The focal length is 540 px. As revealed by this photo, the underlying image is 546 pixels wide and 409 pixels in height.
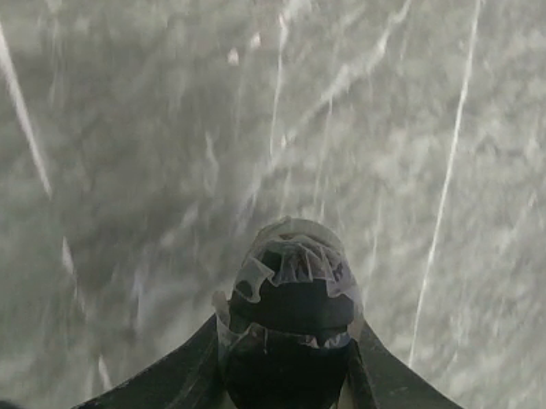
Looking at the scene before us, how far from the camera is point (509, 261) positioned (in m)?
0.30

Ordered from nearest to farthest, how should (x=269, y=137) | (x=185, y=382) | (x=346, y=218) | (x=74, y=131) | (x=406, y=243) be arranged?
(x=185, y=382)
(x=74, y=131)
(x=269, y=137)
(x=346, y=218)
(x=406, y=243)

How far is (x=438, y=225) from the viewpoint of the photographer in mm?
261

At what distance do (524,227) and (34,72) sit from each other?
26.5 centimetres

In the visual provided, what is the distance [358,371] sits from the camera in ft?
0.30

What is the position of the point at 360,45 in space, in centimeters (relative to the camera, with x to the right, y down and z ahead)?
(3.5, -6.3, 21.9)

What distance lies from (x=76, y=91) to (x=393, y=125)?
13.1 cm

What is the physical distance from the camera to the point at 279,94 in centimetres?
20.1

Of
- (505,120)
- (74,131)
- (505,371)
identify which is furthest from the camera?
(505,371)

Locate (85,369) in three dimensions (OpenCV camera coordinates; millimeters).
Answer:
(-60, 53, 173)

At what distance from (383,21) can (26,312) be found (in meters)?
0.17

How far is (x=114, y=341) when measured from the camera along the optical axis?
0.18m

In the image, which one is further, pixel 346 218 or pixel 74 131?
pixel 346 218

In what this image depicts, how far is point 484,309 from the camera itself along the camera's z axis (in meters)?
0.29

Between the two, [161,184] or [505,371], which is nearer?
[161,184]

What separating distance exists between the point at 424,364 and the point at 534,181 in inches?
4.99

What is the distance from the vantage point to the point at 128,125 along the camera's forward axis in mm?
172

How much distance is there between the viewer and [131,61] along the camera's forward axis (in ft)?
0.56

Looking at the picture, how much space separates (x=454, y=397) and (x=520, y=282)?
0.08 metres

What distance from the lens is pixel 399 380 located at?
0.09 meters

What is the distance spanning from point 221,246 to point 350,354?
0.322 feet

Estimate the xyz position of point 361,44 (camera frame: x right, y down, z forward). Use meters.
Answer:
(0.036, -0.064, 0.219)

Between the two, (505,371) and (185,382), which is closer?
(185,382)
